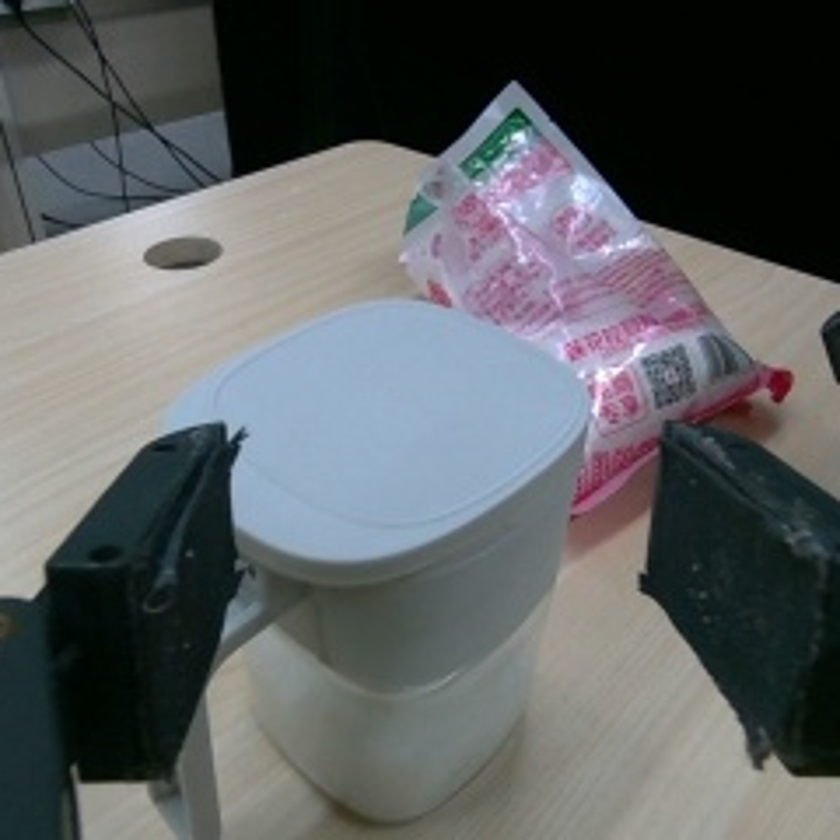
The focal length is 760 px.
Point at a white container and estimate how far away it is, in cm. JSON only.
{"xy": [414, 418], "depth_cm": 16.1}
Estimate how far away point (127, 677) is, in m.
0.07
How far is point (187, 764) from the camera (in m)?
0.15
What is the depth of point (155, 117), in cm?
172.9
